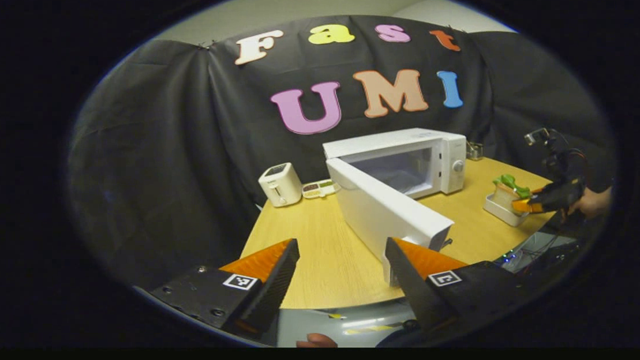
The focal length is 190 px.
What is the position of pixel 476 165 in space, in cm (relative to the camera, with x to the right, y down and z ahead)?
(74.1, -7.5, 63.9)

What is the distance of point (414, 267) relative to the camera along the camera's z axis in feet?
0.29

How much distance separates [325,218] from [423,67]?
37.12 inches

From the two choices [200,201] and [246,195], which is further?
[246,195]

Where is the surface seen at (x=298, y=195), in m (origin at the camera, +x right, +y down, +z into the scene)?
(-0.087, 0.071, 0.721)

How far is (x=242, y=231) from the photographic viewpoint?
33.07 inches

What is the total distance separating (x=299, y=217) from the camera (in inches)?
24.92

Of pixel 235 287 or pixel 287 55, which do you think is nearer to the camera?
pixel 235 287

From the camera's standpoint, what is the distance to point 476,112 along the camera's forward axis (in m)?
0.67

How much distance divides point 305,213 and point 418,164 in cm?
44.6

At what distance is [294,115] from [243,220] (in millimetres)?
626

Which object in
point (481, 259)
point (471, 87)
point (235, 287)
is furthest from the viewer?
point (471, 87)

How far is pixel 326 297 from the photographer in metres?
0.29

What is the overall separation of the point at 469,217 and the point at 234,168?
973 millimetres

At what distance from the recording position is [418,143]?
0.45 m

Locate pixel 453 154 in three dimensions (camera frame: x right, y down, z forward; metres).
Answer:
(0.386, -0.082, 0.430)

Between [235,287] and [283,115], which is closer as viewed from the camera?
[235,287]

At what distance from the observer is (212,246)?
2.078 feet

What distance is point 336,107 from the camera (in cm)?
75.8

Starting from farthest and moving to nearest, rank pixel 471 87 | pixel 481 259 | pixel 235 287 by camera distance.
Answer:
1. pixel 471 87
2. pixel 481 259
3. pixel 235 287

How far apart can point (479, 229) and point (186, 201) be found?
3.067ft

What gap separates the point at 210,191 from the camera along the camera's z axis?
2.274 feet

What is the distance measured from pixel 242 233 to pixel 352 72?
3.349 ft
